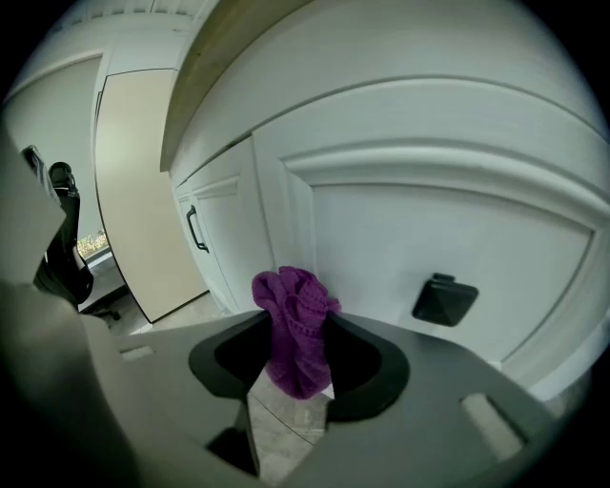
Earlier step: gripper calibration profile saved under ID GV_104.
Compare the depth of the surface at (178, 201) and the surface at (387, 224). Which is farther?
the surface at (178, 201)
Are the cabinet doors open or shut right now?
The cabinet doors are shut.
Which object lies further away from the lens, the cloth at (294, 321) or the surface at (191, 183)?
the surface at (191, 183)
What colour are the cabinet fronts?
The cabinet fronts are white.
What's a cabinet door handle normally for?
It's for gripping the door to pull it open or push it shut.
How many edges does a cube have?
12 edges
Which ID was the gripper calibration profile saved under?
GV_104
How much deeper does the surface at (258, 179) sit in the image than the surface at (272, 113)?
approx. 0.034 m
